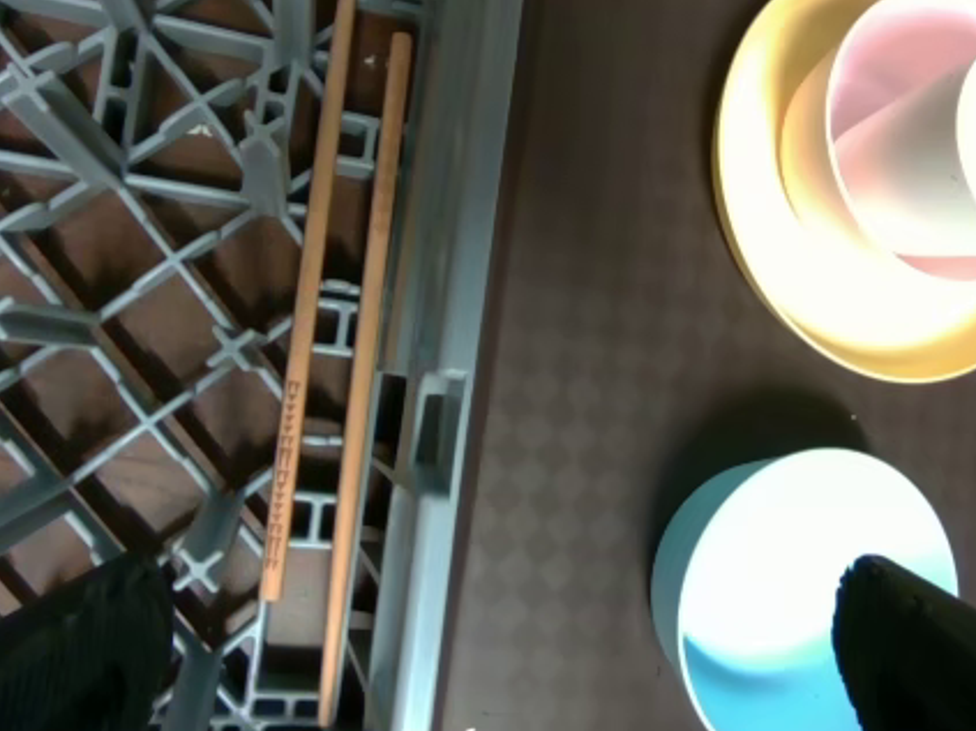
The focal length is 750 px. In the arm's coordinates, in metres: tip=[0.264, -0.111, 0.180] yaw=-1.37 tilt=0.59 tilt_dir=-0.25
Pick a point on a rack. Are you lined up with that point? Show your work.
Rack: pixel (485, 148)
Where the gripper would land: (353, 461)
Gap right in the image ≈ 0.023 m
Gap up in the image ≈ 0.086 m
Image right, in the arm's axes = (cos(yaw), sin(yaw)) = (cos(-1.37), sin(-1.37)) = (0.199, -0.980)
Image up, in the arm's axes = (-sin(yaw), cos(yaw)) = (0.980, 0.199)
Move = gap right × image right + gap up × image up = 0.023 × (0.199, -0.980) + 0.086 × (0.980, 0.199) = (0.089, -0.005) m
Target = tip + move = (0.264, -0.111) + (0.089, -0.005) = (0.353, -0.116) m
Distance to move = √(0.089² + (-0.005)²) = 0.089 m
Lined up (within 0.02 m)? 0.089 ≥ 0.02, so no
